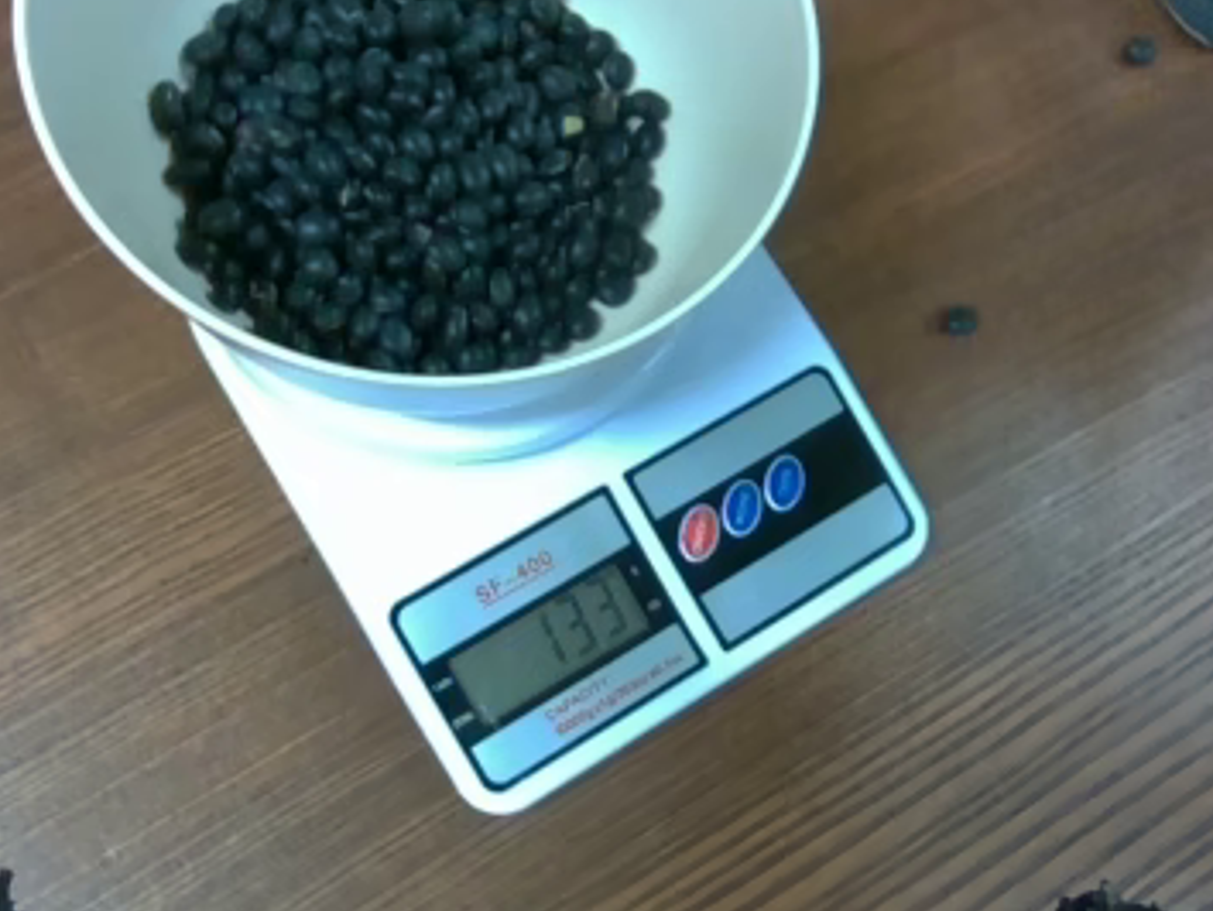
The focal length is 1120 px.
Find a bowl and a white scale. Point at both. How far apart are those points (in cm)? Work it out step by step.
Bowl: at (707, 5), depth ≈ 27.4 cm
White scale: at (577, 577), depth ≈ 29.5 cm
Gap in the image plane ≈ 14.6 cm
Depth gap = 29.5 - 27.4 = 2.1 cm
Total distance = sqrt(gap in the image plane^2 + depth gap^2) = sqrt(14.6^2 + 2.1^2) = 14.8 cm
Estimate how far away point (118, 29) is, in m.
0.252
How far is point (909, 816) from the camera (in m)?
0.315
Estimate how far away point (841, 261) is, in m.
0.348
